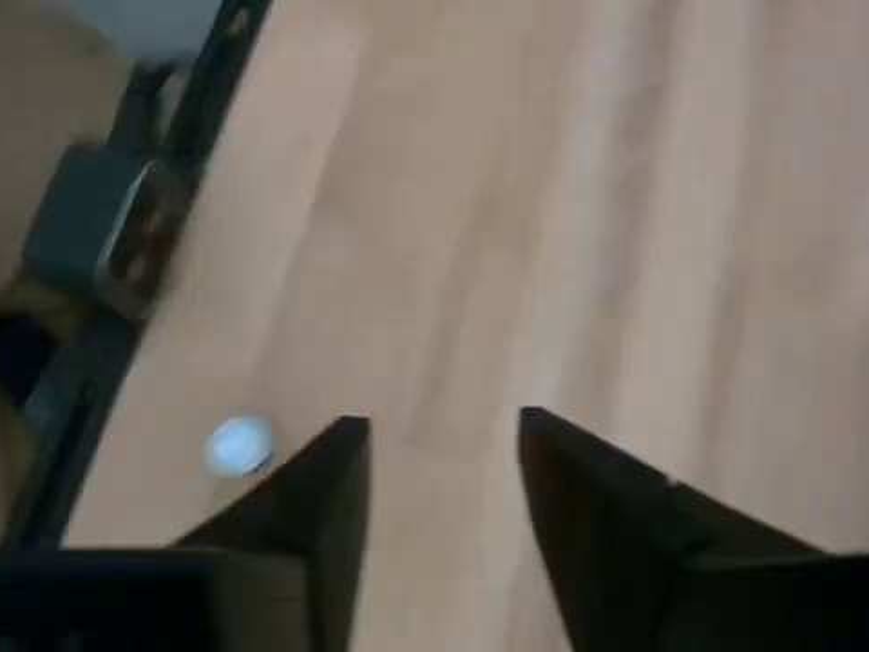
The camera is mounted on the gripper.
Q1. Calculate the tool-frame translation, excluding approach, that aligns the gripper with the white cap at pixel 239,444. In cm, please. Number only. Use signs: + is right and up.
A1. (-5.5, -3.6)

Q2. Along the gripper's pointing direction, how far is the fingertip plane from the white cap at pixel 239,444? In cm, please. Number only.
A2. 5.4

